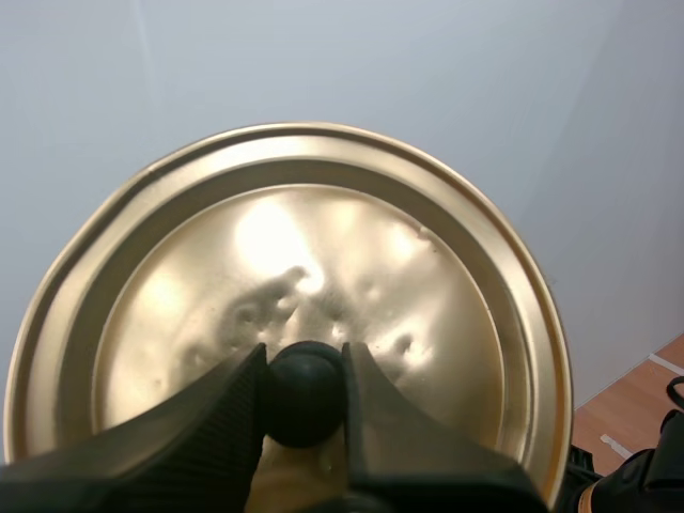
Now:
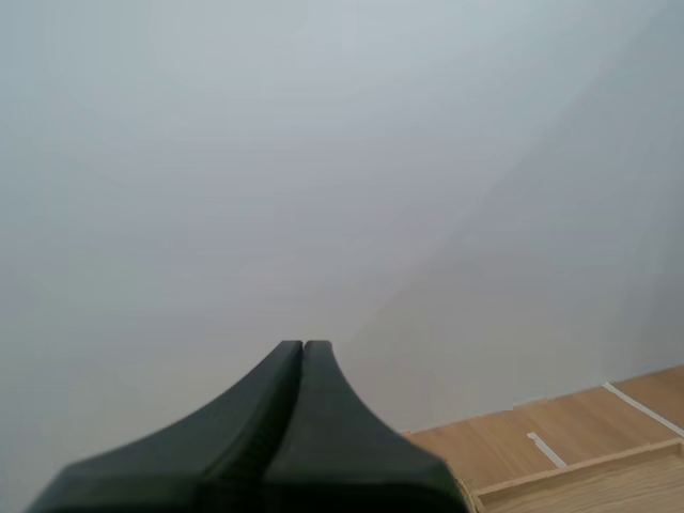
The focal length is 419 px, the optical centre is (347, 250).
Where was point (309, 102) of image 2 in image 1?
hidden
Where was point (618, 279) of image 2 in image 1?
[638, 268]
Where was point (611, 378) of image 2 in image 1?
[655, 348]
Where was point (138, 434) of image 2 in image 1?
out of view
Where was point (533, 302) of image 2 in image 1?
[570, 322]
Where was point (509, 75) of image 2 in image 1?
[491, 139]
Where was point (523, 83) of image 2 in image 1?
[506, 140]
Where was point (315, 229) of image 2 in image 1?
hidden
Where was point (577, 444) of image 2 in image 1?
[648, 437]
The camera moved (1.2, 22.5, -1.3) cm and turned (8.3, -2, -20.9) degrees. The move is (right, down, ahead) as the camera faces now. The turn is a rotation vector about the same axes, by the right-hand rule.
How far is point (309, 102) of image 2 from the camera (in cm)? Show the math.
In image 1: hidden, so can't triangulate
Estimated depth ≈ 47.4 cm
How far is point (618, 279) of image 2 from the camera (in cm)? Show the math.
In image 1: (638, 268)
Lens distortion: small
Corrected for the turn = (638, 268) rotated by (-8.3, 2, 20.9) degrees = (632, 442)
Shift in y = 442 − 279 = 163 px
Pixels from centre = 442 − 250 = 192 px
Depth = (focal length × move down − pixels from centre × move ahead) / shift = (419 × 22.5 − 192 × (-1.3)) / 163 = (9427.5 − (-249.6)) / 163 = 9677.1 / 163 = 59.4 cm
